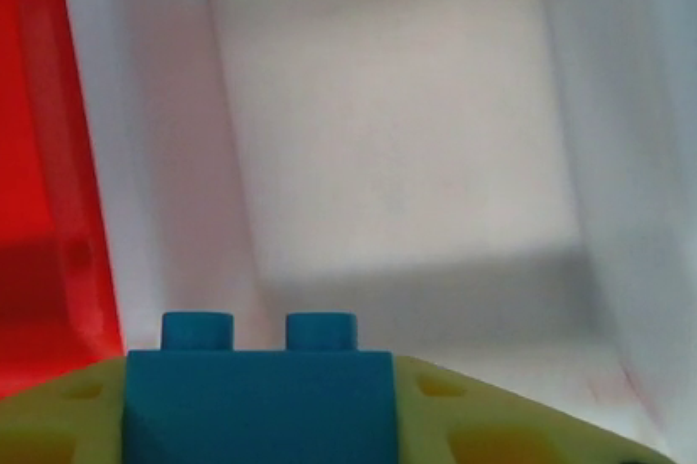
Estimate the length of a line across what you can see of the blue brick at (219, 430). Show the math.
Real span ≈ 2.8 cm
Endpoints: (124, 430), (395, 430)
Span in pixels = 395 − 124 = 271 px
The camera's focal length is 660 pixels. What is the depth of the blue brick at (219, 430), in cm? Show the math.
Distance from the camera = focal length × real span ÷ span in pixels = 660 × 2.8 ÷ 271 = 6.8 cm
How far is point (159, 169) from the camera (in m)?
0.151
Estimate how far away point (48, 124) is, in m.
0.147
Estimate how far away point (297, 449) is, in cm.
6.8
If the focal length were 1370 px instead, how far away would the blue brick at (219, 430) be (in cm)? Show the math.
Distance from the camera = focal length × real span ÷ span in pixels = 1370 × 2.8 ÷ 271 = 14.2 cm
